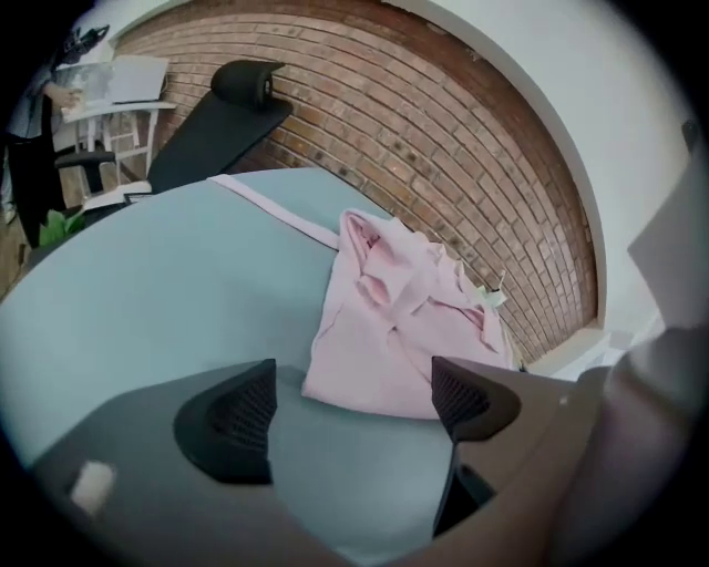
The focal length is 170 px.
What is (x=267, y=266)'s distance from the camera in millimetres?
147

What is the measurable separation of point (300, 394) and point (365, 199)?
565 mm

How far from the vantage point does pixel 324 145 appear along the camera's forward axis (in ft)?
1.613

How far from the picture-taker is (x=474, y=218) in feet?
1.750

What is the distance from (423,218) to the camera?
0.580 metres

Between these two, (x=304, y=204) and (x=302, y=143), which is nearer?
(x=304, y=204)

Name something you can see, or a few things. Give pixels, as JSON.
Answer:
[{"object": "garment", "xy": [400, 322]}]

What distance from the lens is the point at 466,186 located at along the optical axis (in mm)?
479

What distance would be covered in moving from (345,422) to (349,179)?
2.137 ft

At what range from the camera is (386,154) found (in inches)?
18.90

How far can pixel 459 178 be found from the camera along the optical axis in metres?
0.471

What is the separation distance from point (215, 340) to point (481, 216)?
2.552 feet

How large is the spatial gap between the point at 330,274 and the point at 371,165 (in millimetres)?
521

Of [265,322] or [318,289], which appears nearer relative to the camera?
[265,322]

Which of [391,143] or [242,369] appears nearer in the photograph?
[242,369]

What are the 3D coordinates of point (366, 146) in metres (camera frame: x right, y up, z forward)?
(0.045, 0.456, 0.475)

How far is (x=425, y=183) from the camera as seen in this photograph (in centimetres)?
50.8

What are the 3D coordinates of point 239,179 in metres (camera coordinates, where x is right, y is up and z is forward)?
(-0.179, 0.161, 0.212)
